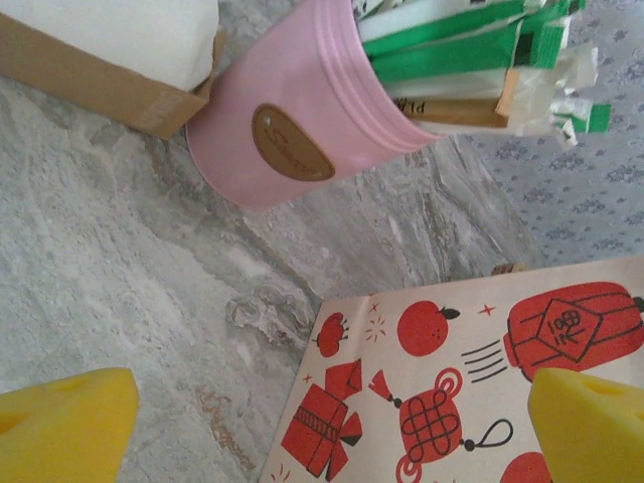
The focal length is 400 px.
(1) Working left-to-right across the frame, which of the brown cardboard carrier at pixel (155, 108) and the pink cup gets handled last, the pink cup or the brown cardboard carrier?
Solution: the pink cup
(2) If this shot were displayed unmirrored, unlike a selfie preview, is the brown cardboard carrier on the right or left of the pink cup?
Solution: left
(3) In a per-half count of items, which half's total, left or right, does the red bag at pixel (578, 327) not add to?
Solution: left
